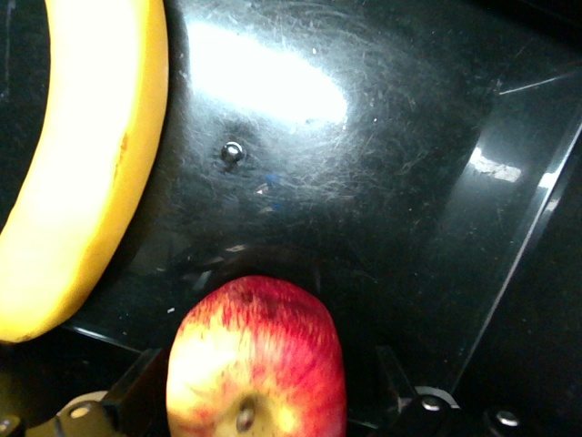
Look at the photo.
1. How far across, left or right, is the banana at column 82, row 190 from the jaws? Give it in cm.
6.6 centimeters left, approximately.
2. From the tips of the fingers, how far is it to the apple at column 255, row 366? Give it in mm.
I estimate 56 millimeters.
